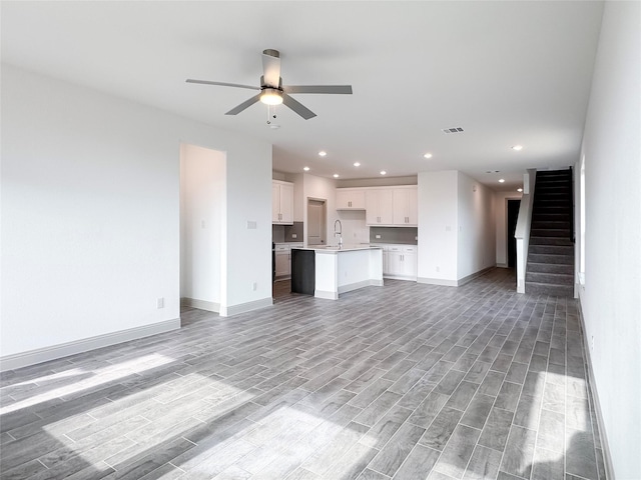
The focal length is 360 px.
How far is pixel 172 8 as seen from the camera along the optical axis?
2.38 meters

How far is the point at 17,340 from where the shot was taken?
335 centimetres

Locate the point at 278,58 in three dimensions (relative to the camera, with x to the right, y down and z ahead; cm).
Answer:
(-32, -141, 280)

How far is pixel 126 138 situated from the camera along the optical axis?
13.6 feet

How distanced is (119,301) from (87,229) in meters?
0.88

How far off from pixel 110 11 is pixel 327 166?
6156mm

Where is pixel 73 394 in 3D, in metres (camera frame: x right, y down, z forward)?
(-1.94, 1.22, 2.85)

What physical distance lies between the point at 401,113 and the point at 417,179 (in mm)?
5261

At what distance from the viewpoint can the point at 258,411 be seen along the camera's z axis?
258 cm

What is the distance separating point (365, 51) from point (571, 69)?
1881 mm

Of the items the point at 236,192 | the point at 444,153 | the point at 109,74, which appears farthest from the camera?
the point at 444,153

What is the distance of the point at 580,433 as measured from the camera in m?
2.32

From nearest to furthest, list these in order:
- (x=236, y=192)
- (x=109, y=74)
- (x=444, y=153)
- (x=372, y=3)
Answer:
(x=372, y=3)
(x=109, y=74)
(x=236, y=192)
(x=444, y=153)

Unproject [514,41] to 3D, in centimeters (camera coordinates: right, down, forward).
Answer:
(147, -151, 275)

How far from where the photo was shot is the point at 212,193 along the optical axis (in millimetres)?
5527

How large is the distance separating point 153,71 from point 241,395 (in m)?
2.98

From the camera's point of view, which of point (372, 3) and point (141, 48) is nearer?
point (372, 3)

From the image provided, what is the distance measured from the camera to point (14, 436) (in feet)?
7.48

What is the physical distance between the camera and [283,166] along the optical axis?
8438 millimetres

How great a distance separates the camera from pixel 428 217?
28.5 ft

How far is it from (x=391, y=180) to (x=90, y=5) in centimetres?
837

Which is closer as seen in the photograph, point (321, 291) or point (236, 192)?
point (236, 192)

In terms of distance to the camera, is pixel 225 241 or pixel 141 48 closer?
pixel 141 48
